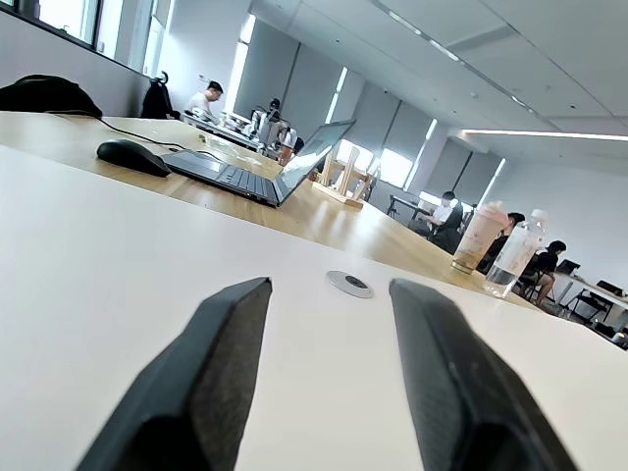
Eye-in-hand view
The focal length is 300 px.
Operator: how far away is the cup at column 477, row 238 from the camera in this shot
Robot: ~73 cm
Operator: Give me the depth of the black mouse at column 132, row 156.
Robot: ~42 cm
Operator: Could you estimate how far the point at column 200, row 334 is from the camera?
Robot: ~6 cm
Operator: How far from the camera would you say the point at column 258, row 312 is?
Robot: ~9 cm
